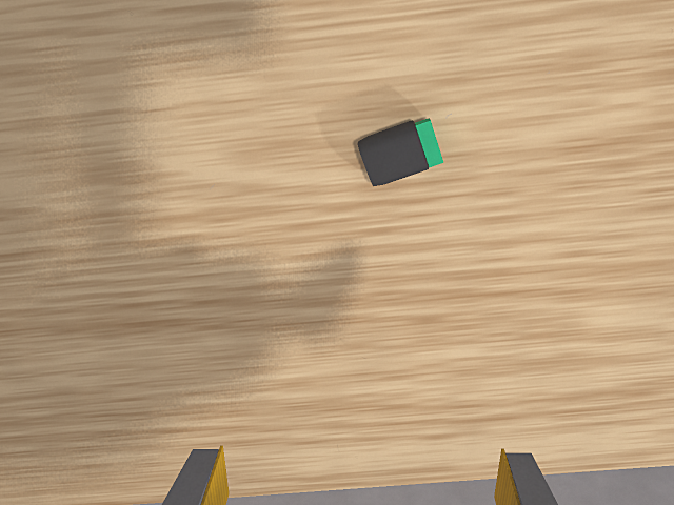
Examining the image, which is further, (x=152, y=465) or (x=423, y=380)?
(x=152, y=465)

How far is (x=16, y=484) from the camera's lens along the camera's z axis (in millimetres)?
434

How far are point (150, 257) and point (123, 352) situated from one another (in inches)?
2.99

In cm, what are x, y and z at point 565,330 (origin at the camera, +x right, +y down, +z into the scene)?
(14.8, 5.1, 34.9)

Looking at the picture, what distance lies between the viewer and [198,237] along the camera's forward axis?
1.120 ft

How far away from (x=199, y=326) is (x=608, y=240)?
0.860ft

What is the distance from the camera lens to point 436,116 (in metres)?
0.302

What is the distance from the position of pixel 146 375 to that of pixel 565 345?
281mm

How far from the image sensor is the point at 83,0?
0.293m

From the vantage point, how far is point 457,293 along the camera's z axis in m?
0.344

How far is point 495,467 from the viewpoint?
0.397m

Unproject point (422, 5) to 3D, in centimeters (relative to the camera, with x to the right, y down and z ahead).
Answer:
(4.4, -12.6, 28.1)

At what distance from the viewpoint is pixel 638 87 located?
0.288 m

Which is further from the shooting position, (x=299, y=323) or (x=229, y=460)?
(x=229, y=460)

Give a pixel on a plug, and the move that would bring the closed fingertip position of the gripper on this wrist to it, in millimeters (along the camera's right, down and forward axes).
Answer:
(399,152), offset (27, -106, 160)

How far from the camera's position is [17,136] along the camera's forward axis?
32.5cm

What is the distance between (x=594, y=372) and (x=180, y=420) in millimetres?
288
